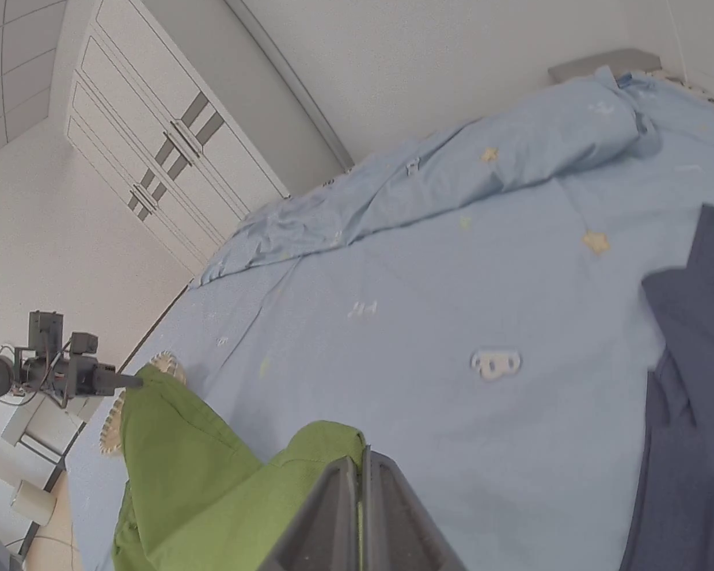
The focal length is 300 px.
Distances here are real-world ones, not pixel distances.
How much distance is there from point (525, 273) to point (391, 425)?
23.6cm

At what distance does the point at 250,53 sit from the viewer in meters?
1.283

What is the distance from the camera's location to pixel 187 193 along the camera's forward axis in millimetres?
1639

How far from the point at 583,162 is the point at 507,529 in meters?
0.514

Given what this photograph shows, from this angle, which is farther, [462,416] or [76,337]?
[76,337]

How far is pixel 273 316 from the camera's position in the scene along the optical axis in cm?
60.5

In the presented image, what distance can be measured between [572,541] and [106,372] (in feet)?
1.787

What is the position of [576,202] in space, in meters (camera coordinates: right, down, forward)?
(0.315, -0.124, 0.367)

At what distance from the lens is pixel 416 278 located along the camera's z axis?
0.444 metres

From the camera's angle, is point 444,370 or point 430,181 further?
point 430,181

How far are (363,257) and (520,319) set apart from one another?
345 mm

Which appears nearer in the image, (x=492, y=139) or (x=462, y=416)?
(x=462, y=416)

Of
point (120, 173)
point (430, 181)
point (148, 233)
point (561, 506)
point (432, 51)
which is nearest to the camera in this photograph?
point (561, 506)

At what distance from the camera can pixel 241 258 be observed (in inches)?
38.88

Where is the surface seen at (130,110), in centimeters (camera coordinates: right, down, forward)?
(-125.9, -100.8, 128.6)

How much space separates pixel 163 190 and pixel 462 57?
1.853 metres

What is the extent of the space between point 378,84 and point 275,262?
3.630ft

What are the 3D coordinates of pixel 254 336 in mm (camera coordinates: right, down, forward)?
(-209, 103, 584)

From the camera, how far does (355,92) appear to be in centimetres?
140.4

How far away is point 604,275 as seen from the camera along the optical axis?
0.872ft

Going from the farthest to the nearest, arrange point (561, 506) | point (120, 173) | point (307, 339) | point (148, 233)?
1. point (148, 233)
2. point (120, 173)
3. point (307, 339)
4. point (561, 506)

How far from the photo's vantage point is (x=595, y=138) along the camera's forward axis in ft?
1.217

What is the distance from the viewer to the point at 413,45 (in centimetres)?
113.9
